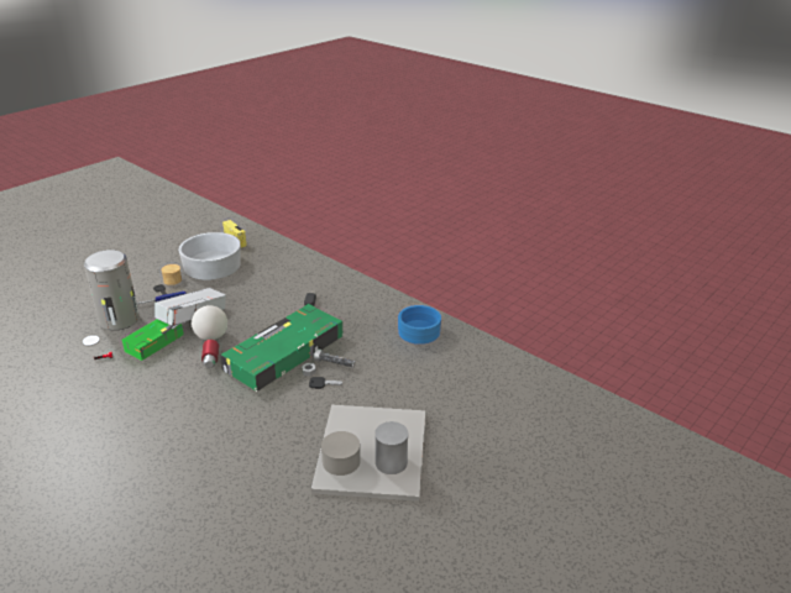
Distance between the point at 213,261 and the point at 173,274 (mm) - 76 millimeters
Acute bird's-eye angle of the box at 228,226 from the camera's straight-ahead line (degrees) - 39 degrees
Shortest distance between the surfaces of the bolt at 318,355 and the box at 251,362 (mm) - 8 millimeters
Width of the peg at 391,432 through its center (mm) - 43 millimeters
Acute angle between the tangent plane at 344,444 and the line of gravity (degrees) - 90 degrees
